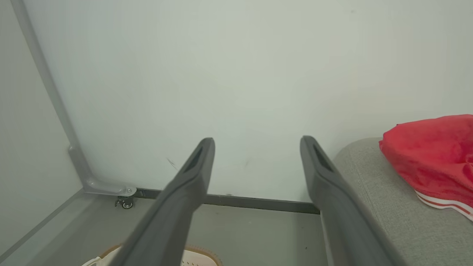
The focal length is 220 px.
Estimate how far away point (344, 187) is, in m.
0.076
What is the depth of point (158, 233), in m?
0.064
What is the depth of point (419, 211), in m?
0.294
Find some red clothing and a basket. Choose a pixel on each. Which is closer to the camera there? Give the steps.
Red clothing: at (444, 151), depth ≈ 29.8 cm
Basket: at (202, 262), depth ≈ 48.9 cm
Depths: 29.8 < 48.9
Closer: red clothing
